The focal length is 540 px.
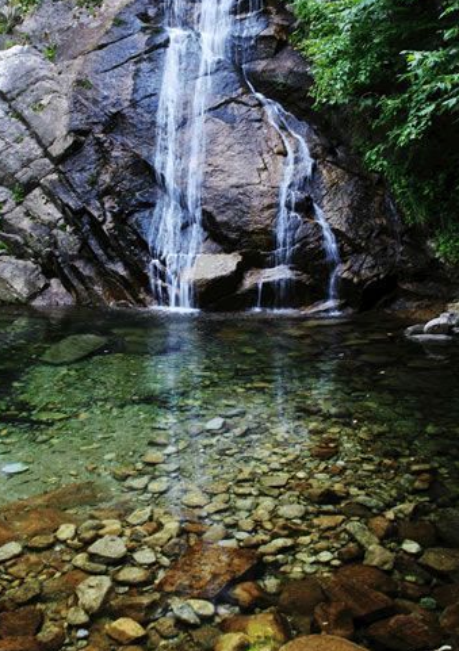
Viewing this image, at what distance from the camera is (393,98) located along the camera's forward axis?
686cm

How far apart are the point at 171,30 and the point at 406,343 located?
931 cm

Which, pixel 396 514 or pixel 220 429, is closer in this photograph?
pixel 396 514

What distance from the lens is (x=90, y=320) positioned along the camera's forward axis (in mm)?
9026

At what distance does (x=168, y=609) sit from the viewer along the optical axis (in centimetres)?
254

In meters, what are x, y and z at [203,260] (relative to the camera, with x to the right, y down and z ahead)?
(-0.49, -1.23, 9.96)

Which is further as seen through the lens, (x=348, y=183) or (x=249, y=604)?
(x=348, y=183)

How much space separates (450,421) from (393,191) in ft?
17.2

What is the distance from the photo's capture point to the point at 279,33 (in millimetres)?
11532

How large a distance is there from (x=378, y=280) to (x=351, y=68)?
12.7 feet

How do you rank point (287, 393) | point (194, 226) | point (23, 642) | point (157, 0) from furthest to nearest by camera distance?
point (157, 0), point (194, 226), point (287, 393), point (23, 642)

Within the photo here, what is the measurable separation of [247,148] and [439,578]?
912 cm

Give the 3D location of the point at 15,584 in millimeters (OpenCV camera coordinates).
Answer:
(-1052, 1263, 2677)

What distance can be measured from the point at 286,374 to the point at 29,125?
8.97 metres

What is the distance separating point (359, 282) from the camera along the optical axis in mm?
9721

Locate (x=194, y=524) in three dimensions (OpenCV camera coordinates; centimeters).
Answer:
(-21, 115, 321)

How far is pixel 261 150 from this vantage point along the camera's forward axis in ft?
34.4

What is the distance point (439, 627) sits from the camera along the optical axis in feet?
7.99

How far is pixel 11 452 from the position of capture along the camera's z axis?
415 centimetres

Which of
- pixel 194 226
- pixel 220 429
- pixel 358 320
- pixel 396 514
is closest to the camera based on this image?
pixel 396 514

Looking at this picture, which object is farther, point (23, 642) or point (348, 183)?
point (348, 183)

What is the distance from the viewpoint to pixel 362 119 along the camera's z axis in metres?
9.10

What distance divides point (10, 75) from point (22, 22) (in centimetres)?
218
